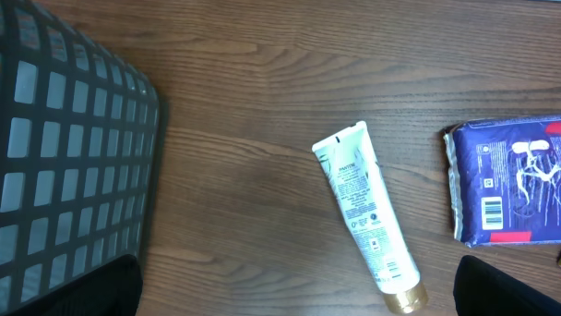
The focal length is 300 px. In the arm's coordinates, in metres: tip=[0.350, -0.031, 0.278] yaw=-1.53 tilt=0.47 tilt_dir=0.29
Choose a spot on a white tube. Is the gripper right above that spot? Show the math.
White tube: pixel (343, 151)
Going straight down, the gripper lands at: (320, 192)
Error right in the image ≈ 0.027 m
Error up in the image ≈ 0.050 m
Image right, in the arm's axes = (cos(yaw), sin(yaw)) = (cos(-1.53), sin(-1.53)) = (0.041, -0.999)
Image up, in the arm's axes = (-sin(yaw), cos(yaw)) = (0.999, 0.041)
Move = error right × image right + error up × image up = 0.027 × (0.041, -0.999) + 0.050 × (0.999, 0.041) = (0.051, -0.025) m
Goal = tip + move = (0.350, -0.031) + (0.051, -0.025) = (0.401, -0.056) m
Length of the move = √(0.051² + (-0.025)²) = 0.057 m
Lined up (within 0.02 m)? 0.057 ≥ 0.02, so no
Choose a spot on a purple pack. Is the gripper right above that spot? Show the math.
Purple pack: pixel (518, 156)
Going straight down, the gripper lands at: (320, 192)
Error right in the image ≈ 0.195 m
Error up in the image ≈ 0.045 m
Image right, in the arm's axes = (cos(yaw), sin(yaw)) = (cos(-1.53), sin(-1.53)) = (0.041, -0.999)
Image up, in the arm's axes = (-sin(yaw), cos(yaw)) = (0.999, 0.041)
Move = error right × image right + error up × image up = 0.195 × (0.041, -0.999) + 0.045 × (0.999, 0.041) = (0.053, -0.193) m
Goal = tip + move = (0.350, -0.031) + (0.053, -0.193) = (0.403, -0.224) m
Length of the move = √(0.053² + (-0.193)²) = 0.200 m
Lined up (within 0.02 m)? 0.200 ≥ 0.02, so no
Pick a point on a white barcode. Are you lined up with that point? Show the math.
White barcode: pixel (491, 201)
Going straight down, the gripper lands at: (320, 192)
Error right in the image ≈ 0.173 m
Error up in the image ≈ -0.001 m
Image right, in the arm's axes = (cos(yaw), sin(yaw)) = (cos(-1.53), sin(-1.53)) = (0.041, -0.999)
Image up, in the arm's axes = (-sin(yaw), cos(yaw)) = (0.999, 0.041)
Move = error right × image right + error up × image up = 0.173 × (0.041, -0.999) + (-0.001) × (0.999, 0.041) = (0.006, -0.173) m
Goal = tip + move = (0.350, -0.031) + (0.006, -0.173) = (0.356, -0.204) m
Length of the move = √(0.006² + (-0.173)²) = 0.173 m
Lined up (within 0.02 m)? 0.173 ≥ 0.02, so no
